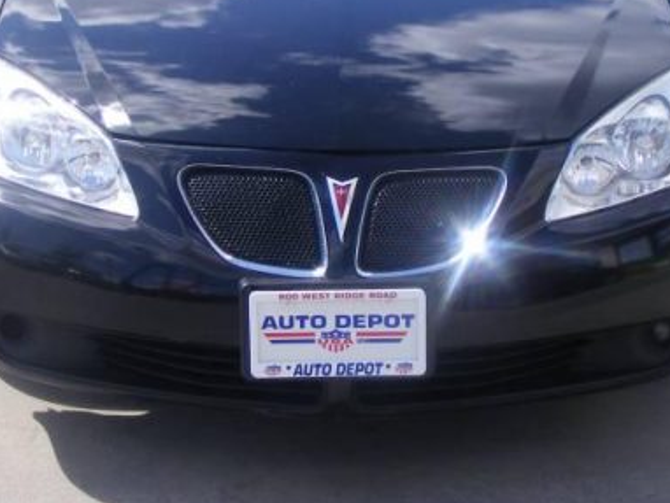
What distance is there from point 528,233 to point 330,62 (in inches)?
28.2

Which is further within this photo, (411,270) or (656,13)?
(656,13)

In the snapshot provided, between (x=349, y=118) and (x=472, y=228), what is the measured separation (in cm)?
41

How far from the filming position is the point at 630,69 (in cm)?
433

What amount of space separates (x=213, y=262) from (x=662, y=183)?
1134 mm

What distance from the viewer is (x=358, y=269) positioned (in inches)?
153

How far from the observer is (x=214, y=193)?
3978mm

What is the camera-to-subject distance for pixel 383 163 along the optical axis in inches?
156

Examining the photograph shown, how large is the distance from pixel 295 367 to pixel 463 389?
16.7 inches

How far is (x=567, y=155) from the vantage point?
13.3ft

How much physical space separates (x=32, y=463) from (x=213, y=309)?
0.81m

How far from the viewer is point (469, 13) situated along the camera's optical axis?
15.1ft

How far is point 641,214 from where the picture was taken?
4.08 metres

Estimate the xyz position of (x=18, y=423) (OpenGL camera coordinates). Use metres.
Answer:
(-0.86, -0.47, -4.61)

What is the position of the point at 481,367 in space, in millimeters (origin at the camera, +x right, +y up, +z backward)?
(346, -273, -4031)

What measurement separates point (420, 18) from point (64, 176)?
1091mm

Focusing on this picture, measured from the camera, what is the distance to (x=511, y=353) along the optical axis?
158 inches

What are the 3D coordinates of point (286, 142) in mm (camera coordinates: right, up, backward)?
(-114, 257, -3994)

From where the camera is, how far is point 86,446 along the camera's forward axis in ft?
14.7

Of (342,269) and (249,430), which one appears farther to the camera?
(249,430)
